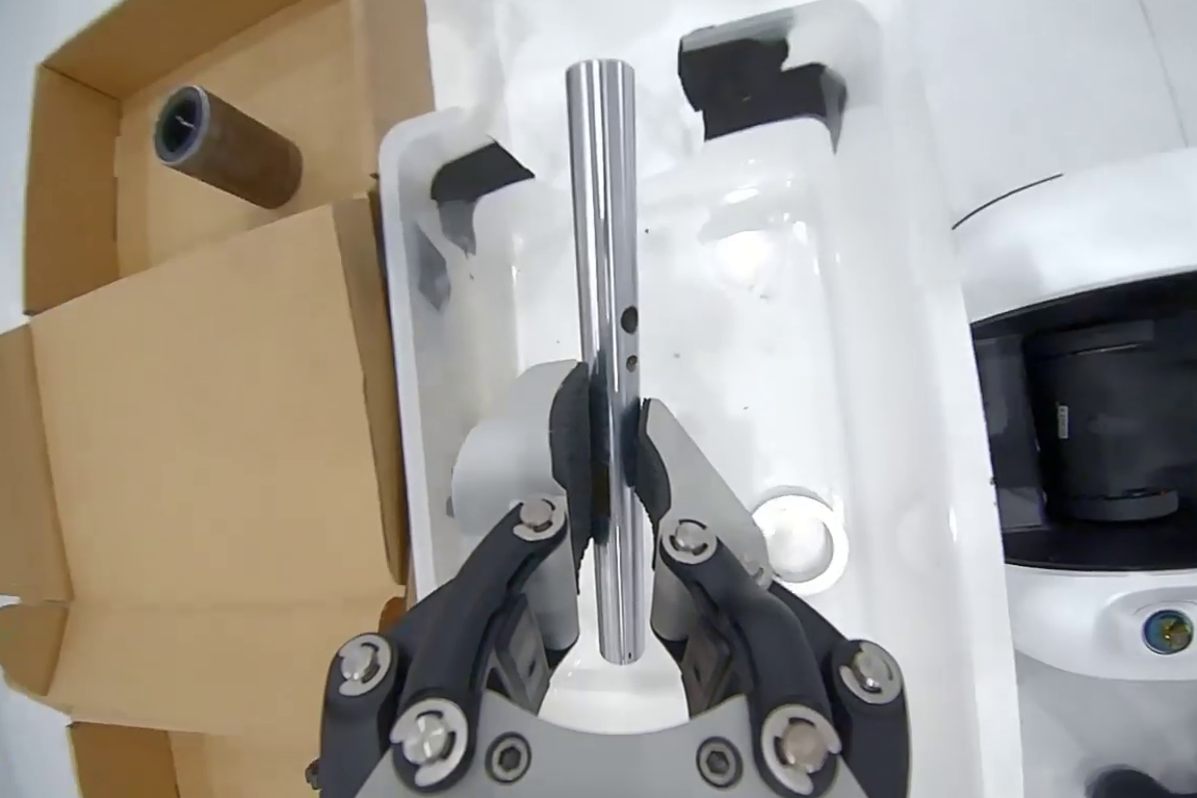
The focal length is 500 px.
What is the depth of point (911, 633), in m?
0.24
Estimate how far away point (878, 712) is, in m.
0.07
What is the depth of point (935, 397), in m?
0.17
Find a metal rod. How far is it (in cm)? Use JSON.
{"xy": [600, 91], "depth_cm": 10.7}
